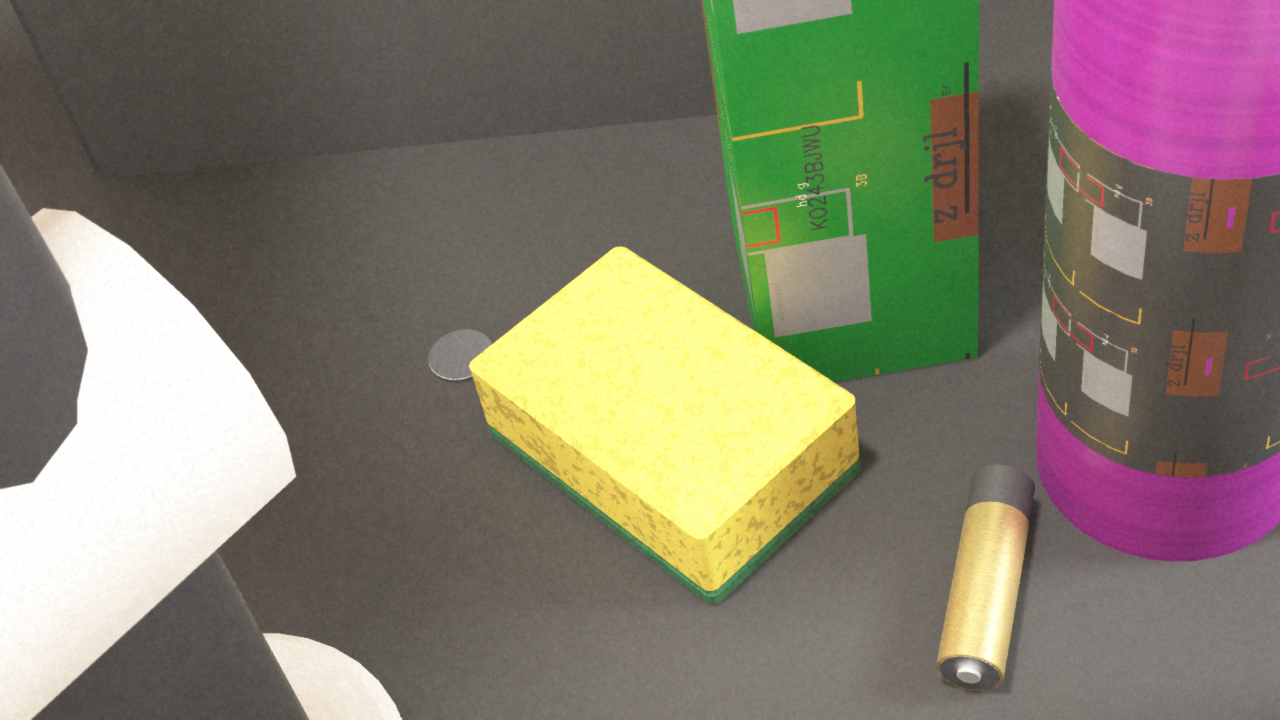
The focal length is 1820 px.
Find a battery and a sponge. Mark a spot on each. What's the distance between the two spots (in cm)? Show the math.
Battery: pixel (986, 578), depth ≈ 50.0 cm
Sponge: pixel (669, 421), depth ≈ 52.9 cm
Difference across the image ≈ 9.6 cm
Depth difference = 52.9 − 50.0 = 2.9 cm
Distance = √(difference across the image² + depth difference²) = √(9.6² + 2.9²) = 10.0 cm
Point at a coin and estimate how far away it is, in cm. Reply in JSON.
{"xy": [457, 354], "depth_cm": 60.4}
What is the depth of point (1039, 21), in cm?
67.6
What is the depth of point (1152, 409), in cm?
46.9
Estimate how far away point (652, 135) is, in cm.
66.5
